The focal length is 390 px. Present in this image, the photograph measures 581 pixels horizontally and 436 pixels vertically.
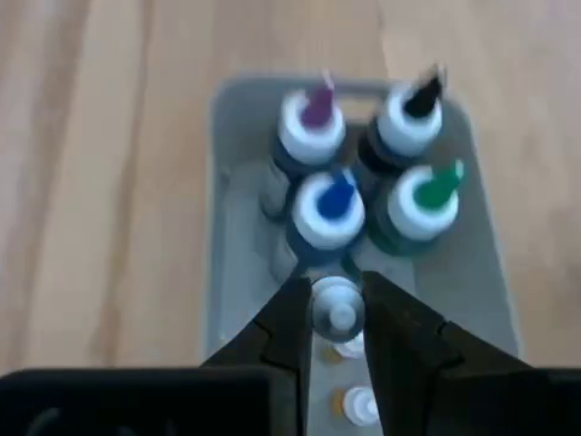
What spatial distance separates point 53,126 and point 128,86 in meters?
0.057

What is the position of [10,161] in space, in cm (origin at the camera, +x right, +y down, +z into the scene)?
(-17.8, -3.6, 25.1)

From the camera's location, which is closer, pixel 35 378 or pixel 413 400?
pixel 35 378

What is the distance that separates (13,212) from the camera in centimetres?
24.0

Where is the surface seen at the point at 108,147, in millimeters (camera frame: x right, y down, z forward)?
(-121, -47, 264)

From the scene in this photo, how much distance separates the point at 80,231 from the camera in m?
0.241

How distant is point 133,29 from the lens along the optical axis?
30.2 cm

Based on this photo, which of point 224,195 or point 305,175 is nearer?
point 305,175

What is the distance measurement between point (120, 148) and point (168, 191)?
46 mm

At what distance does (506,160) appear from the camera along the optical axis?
0.302 meters

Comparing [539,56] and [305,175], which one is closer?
[305,175]

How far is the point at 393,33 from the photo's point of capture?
33.8 centimetres

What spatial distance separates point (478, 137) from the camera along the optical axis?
0.307 m

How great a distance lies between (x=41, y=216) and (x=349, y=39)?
263 mm

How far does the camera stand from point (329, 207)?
6.05 inches

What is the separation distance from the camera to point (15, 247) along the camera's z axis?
232 mm

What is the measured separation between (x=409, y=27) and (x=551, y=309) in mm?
253

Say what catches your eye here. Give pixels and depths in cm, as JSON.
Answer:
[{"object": "small white-capped bottle", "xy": [334, 311], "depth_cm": 9.1}]
